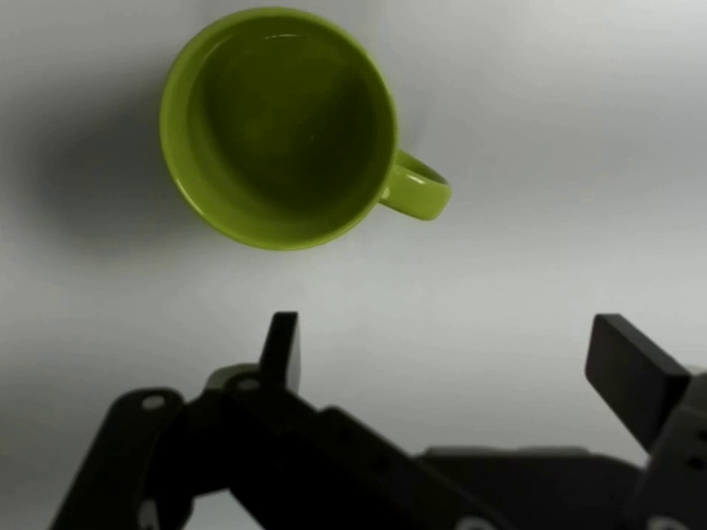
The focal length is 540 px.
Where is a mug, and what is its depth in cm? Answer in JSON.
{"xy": [285, 124], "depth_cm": 28.0}
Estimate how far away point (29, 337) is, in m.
0.326
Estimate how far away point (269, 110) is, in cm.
27.7
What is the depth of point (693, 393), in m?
0.112
